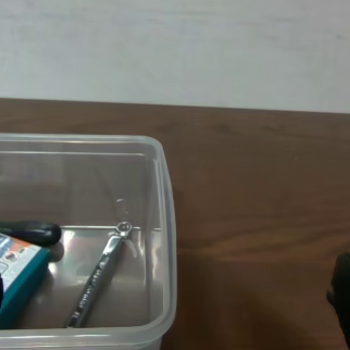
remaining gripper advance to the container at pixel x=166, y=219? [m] The axial distance from the jaws to the container at pixel x=166, y=219 is 0.118 m.
